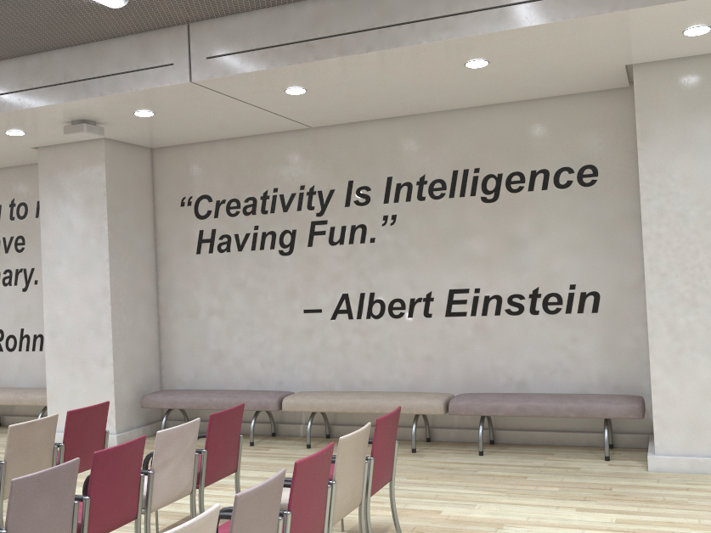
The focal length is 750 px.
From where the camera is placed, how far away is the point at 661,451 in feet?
21.0

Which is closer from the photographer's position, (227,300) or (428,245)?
(428,245)

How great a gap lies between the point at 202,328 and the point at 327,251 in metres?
1.90

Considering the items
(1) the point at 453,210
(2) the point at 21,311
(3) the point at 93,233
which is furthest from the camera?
(2) the point at 21,311

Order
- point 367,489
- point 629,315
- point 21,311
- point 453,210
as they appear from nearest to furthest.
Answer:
point 367,489 → point 629,315 → point 453,210 → point 21,311

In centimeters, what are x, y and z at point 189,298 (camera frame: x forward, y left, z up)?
(926, 203, -39)

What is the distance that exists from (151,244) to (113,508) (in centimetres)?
538

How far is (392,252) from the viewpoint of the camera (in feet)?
27.0

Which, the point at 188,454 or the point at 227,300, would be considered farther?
the point at 227,300

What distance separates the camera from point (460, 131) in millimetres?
7937

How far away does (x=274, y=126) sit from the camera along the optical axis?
841 cm

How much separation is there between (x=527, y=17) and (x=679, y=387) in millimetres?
3356

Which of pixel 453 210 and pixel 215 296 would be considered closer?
pixel 453 210

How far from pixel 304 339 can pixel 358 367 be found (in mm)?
732

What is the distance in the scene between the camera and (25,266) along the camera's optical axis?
33.7 ft

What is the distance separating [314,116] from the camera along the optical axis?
26.2 ft

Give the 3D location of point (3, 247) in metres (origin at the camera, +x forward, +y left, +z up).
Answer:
(10.42, 4.80, 0.26)

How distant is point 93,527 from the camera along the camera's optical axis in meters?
4.26

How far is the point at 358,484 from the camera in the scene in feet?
14.8

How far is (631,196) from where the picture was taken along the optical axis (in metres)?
7.28

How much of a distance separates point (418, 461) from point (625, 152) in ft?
11.8

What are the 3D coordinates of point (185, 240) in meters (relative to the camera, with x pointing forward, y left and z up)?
(9.28, 2.08, 0.32)

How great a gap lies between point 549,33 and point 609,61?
1100 mm
